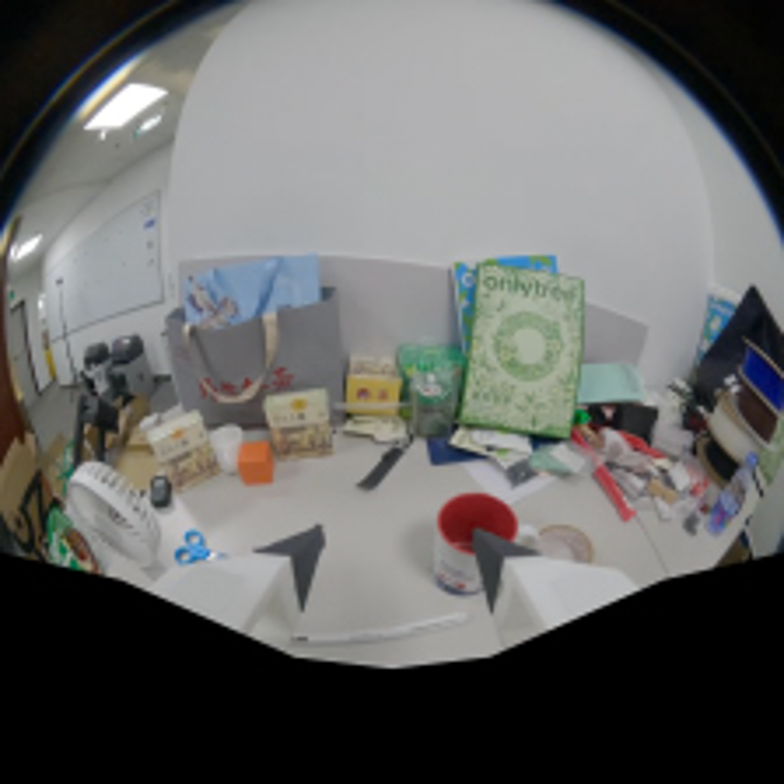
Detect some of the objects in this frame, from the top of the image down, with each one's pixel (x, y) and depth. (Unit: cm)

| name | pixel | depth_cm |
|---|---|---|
| green onlytree box | [526, 351] | 48.3 |
| green plastic pouch | [414, 358] | 55.9 |
| gray tote bag | [225, 376] | 44.7 |
| yellow box | [372, 379] | 53.2 |
| beige small box | [299, 421] | 45.6 |
| beige small box | [180, 446] | 37.4 |
| orange cube | [253, 456] | 41.7 |
| black knife | [379, 470] | 46.0 |
| blue scissors | [194, 551] | 29.5 |
| red and white mug | [456, 568] | 25.3 |

